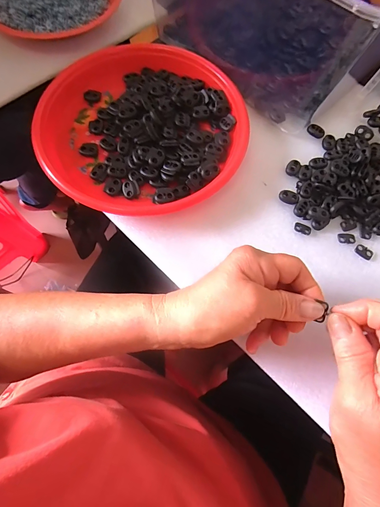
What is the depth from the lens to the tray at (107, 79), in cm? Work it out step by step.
Edges: (31, 129), (250, 129)
Actual size across the view ≈ 26.1 cm
Size in the image = 250 − 31 = 219 px
Focal length ≈ 280 px
Depth = focal length × actual size / size in the image = 280 × 26.1 / 219 = 33.4 cm
